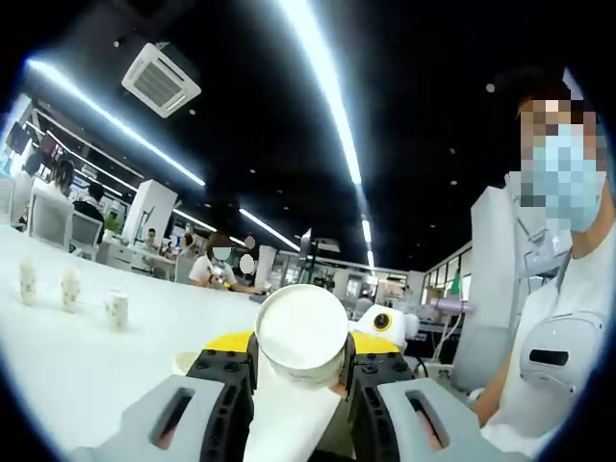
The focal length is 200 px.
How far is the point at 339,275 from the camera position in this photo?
556.7 cm

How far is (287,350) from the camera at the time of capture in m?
0.094

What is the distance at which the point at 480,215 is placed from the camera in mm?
2020

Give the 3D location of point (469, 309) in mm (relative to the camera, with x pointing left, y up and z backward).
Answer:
(-2018, -845, -1828)

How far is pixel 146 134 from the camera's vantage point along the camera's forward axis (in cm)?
251.7

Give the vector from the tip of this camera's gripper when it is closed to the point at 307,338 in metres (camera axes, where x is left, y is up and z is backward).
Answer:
(-0.003, 0.000, 0.026)

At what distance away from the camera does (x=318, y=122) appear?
82.61 inches

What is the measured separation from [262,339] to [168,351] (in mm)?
390

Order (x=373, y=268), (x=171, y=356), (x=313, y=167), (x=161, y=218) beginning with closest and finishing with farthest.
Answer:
1. (x=171, y=356)
2. (x=313, y=167)
3. (x=161, y=218)
4. (x=373, y=268)

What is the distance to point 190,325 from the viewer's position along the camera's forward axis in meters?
0.523

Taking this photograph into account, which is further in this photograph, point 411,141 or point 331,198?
point 331,198

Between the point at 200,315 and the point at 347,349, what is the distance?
0.757 m

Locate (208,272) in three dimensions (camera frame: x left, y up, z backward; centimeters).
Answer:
(83.0, -26.8, -157.9)

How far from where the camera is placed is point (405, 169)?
2419 mm

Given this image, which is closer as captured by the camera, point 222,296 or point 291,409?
point 291,409

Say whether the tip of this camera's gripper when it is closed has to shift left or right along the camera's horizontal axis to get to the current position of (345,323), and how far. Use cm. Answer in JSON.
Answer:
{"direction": "right", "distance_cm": 2.3}

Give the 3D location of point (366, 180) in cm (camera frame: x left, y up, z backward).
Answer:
(-90.1, 91.4, -289.2)

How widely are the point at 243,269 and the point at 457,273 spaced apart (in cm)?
278.4

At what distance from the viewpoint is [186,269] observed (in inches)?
65.50

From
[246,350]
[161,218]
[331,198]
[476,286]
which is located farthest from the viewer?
[161,218]

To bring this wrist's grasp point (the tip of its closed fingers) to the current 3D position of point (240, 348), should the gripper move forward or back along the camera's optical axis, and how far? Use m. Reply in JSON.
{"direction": "back", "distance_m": 0.039}

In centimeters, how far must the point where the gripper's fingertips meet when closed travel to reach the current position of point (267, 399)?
28.3

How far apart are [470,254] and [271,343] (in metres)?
4.938

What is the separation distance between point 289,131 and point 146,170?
4.280m

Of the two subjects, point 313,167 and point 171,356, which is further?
point 313,167

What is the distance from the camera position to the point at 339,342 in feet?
0.311

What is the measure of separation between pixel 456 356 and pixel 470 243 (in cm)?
286.0
